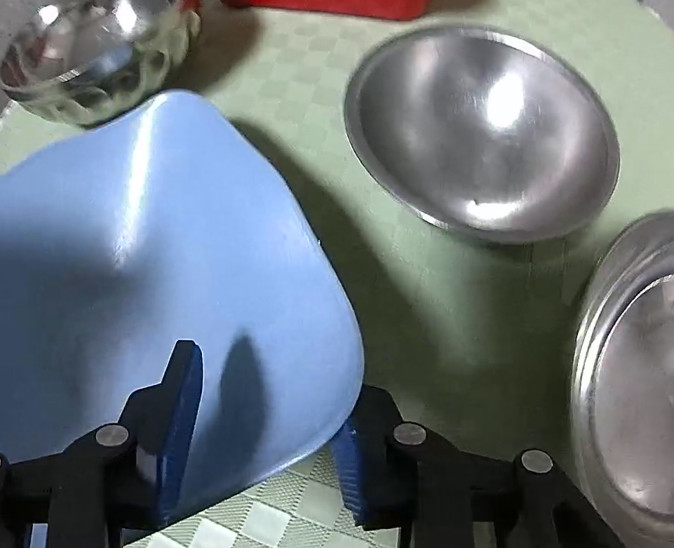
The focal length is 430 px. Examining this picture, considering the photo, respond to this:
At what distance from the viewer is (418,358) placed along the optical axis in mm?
177

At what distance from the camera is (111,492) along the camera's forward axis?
64mm

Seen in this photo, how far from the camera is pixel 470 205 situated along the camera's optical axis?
0.632 ft

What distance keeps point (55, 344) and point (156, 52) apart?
0.165 metres

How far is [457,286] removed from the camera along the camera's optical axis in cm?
18.9

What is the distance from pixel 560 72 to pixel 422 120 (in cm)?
7.4

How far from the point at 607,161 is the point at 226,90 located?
22.1 cm

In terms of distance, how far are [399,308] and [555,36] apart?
9.64 inches

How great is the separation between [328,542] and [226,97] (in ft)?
0.820

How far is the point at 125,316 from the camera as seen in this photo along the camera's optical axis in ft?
0.602

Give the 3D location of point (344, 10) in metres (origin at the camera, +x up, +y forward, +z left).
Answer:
(0.178, 0.259, -0.011)

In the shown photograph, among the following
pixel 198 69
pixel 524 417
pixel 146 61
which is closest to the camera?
pixel 524 417

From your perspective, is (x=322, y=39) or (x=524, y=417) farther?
(x=322, y=39)

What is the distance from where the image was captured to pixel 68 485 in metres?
0.058

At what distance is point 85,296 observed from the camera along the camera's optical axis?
186 millimetres

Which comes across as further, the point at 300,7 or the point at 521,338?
the point at 300,7

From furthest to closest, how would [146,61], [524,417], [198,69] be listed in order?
1. [198,69]
2. [146,61]
3. [524,417]

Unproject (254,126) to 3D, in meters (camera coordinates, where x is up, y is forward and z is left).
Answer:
(0.085, 0.237, 0.046)

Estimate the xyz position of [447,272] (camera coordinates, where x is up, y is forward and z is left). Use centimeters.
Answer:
(0.0, 19.2, -5.0)

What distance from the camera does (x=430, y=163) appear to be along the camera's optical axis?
0.196 meters

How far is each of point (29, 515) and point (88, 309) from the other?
144 mm

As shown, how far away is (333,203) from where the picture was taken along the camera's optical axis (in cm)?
21.1

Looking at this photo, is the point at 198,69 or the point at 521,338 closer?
the point at 521,338
